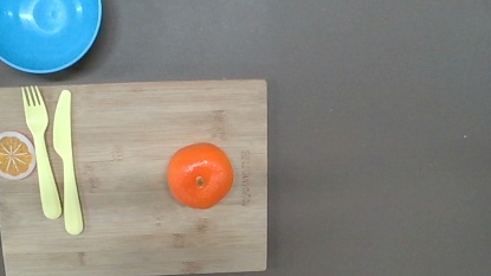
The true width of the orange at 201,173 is 0.071 meters.
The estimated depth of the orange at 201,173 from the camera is 0.495 meters.
